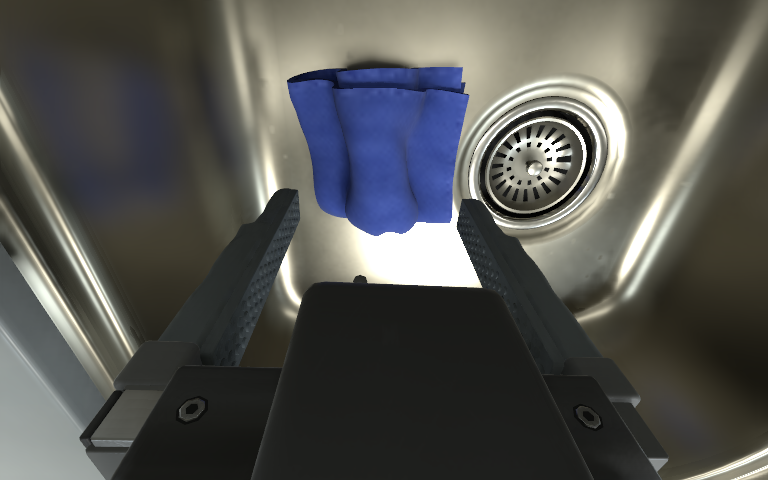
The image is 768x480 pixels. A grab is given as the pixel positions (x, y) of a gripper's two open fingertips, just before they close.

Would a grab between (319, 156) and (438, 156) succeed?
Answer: Yes

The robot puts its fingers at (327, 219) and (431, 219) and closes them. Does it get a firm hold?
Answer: No

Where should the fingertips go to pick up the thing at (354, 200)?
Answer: [[330, 92], [476, 91]]

